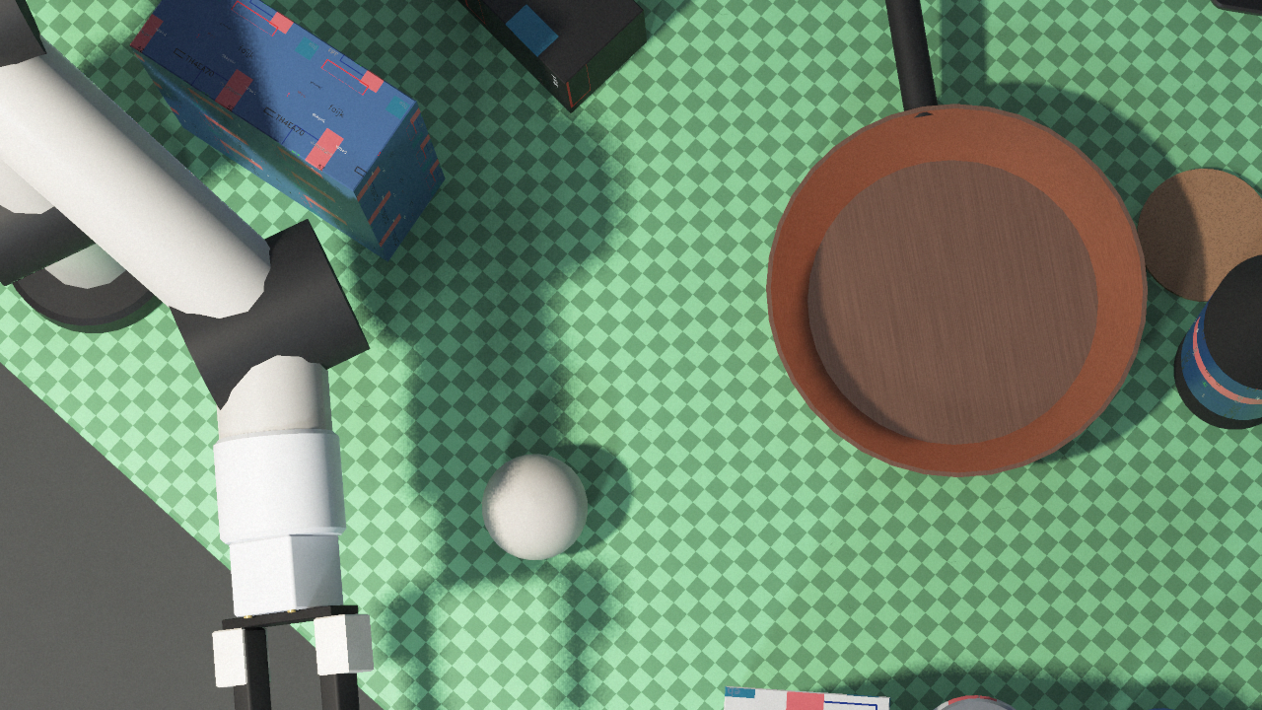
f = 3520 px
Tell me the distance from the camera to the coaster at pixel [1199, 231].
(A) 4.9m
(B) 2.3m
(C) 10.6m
(B) 2.3m
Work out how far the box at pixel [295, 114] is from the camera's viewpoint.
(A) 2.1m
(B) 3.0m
(A) 2.1m
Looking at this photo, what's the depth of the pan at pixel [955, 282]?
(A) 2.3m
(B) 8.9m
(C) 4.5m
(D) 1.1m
(A) 2.3m
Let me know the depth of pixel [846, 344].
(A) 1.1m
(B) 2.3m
(B) 2.3m
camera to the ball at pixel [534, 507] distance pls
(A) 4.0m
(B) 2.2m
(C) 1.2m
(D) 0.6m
(B) 2.2m
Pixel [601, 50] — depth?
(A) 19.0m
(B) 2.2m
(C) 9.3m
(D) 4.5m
(B) 2.2m
